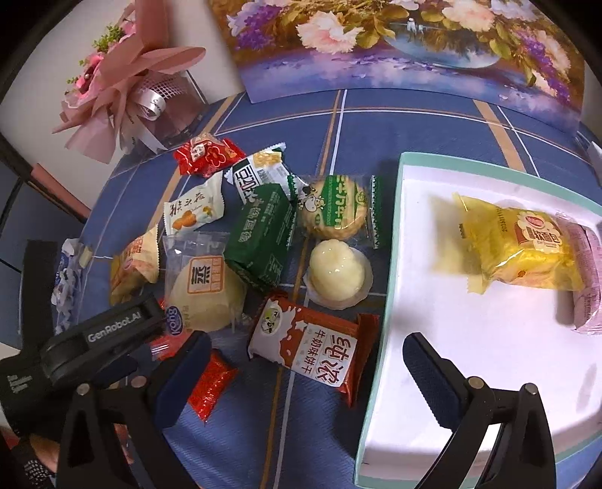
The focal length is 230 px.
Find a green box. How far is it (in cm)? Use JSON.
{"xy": [260, 238], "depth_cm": 14.8}
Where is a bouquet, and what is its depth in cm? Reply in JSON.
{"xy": [149, 97], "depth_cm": 20.5}
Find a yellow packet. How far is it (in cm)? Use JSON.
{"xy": [134, 267], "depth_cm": 19.0}
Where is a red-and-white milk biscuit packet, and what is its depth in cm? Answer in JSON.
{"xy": [327, 348], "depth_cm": 12.6}
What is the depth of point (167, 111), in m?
0.278
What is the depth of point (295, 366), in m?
0.122
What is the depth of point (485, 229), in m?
0.108
